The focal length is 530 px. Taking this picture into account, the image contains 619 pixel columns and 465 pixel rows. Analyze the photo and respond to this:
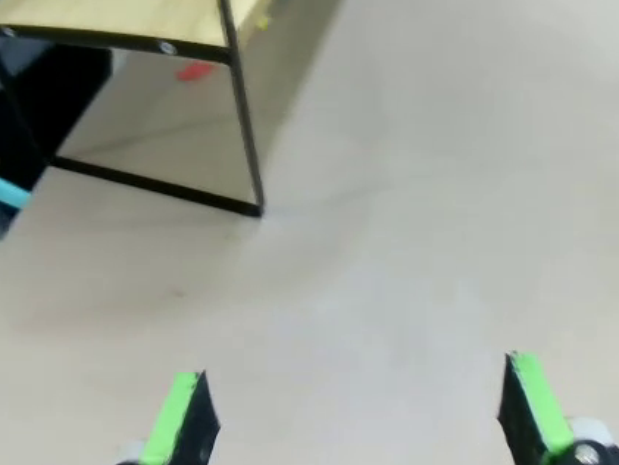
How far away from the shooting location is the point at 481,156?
1.391 feet

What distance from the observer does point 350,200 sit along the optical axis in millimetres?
404

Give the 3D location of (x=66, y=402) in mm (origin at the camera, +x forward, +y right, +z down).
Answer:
(325, -164, 116)

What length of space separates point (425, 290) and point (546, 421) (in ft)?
0.86

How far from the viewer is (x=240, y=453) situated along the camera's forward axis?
0.31 metres

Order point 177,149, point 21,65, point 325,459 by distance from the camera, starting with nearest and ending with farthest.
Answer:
point 325,459 → point 177,149 → point 21,65

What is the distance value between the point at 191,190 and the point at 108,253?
0.267 ft

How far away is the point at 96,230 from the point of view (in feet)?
1.30

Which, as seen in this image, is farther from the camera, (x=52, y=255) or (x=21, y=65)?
(x=21, y=65)

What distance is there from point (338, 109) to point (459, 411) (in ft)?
0.88

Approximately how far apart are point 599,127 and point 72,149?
48.2 centimetres

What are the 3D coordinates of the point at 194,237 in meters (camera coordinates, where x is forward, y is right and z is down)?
(0.390, -0.085, 0.004)

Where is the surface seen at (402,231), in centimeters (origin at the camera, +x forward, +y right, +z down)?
(38.9, 6.8, 0.0)

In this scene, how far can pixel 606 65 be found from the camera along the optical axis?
485 millimetres

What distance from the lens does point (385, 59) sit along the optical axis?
0.49 meters

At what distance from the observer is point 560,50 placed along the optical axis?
19.54 inches

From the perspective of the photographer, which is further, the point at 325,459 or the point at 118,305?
the point at 118,305

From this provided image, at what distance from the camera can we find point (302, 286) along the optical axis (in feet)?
1.21

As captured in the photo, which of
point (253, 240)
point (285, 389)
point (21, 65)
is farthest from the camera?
point (21, 65)

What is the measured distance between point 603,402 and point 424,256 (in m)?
0.17

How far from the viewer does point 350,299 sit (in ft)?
1.19

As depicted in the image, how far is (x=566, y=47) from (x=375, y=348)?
38.6 cm

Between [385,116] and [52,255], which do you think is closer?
[52,255]
